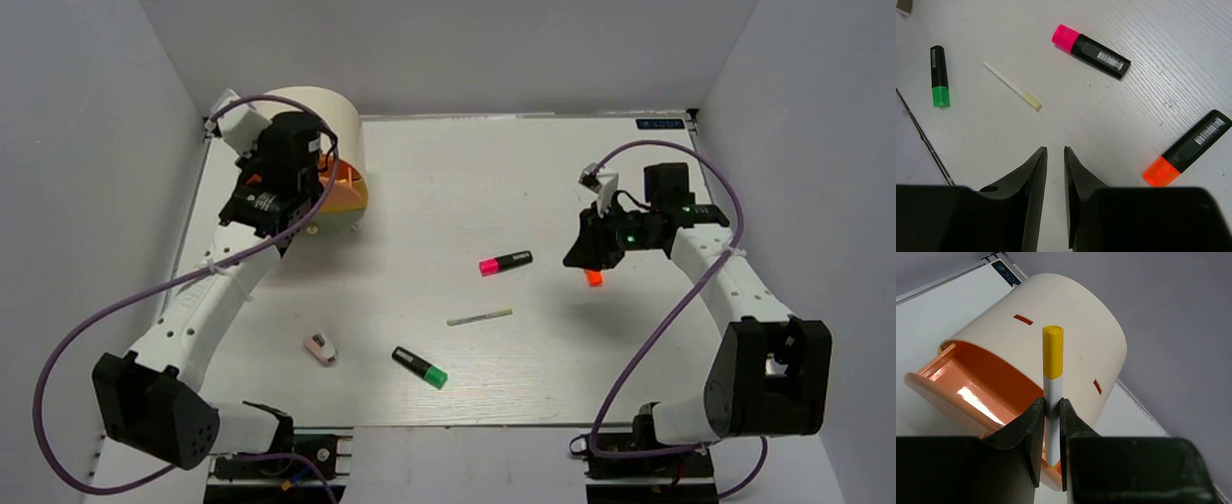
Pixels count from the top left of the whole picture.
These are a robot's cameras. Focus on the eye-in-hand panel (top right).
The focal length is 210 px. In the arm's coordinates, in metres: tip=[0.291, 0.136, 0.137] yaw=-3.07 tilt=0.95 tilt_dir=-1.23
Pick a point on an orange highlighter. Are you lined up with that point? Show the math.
Orange highlighter: pixel (1187, 149)
Spot straight below the gripper: (1092, 143)
Gap right in the image: about 0.107 m
Gap up in the image: about -0.005 m
Image right, in the arm's axes = (cos(yaw), sin(yaw)) = (cos(-3.07), sin(-3.07)) = (-0.997, -0.072)
Image up, in the arm's axes = (-sin(yaw), cos(yaw)) = (0.072, -0.997)
Move = gap right * image right + gap up * image up = 0.107 * (-0.997, -0.072) + (-0.005) * (0.072, -0.997) = (-0.107, -0.003) m
New position = tip + move = (0.291, 0.136) + (-0.107, -0.003) = (0.184, 0.133) m
Distance to move = sqrt((-0.107)^2 + (-0.003)^2) = 0.107 m
Lined up (within 0.02 m)? 0.107 >= 0.02, so no
